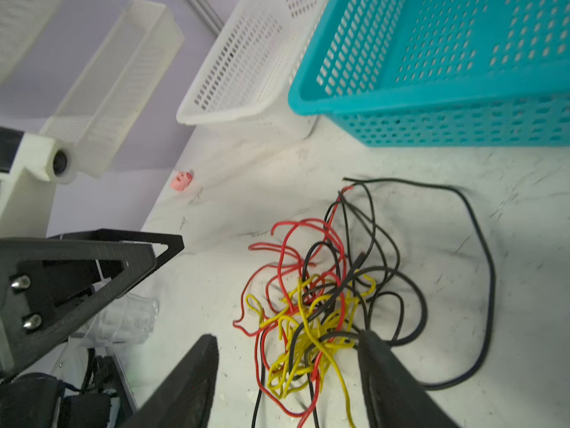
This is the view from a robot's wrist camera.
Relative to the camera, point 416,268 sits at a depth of 8.1 inches.
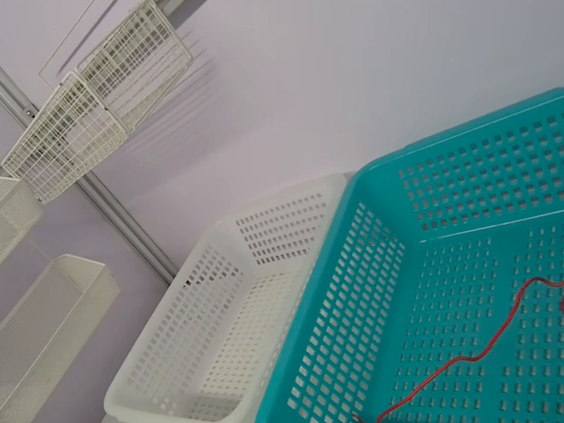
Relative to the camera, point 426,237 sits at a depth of 22.9 inches.
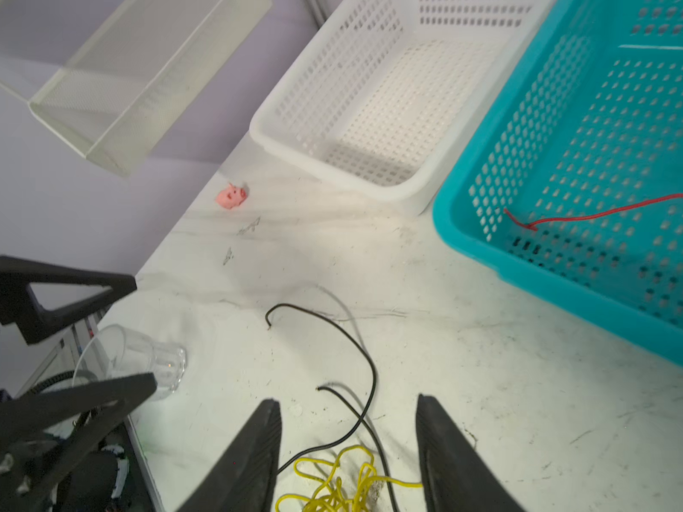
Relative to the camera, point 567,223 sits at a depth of 10.5 inches.
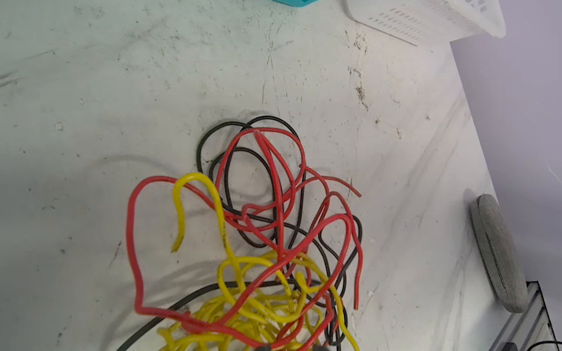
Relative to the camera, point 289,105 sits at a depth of 11.2 inches.
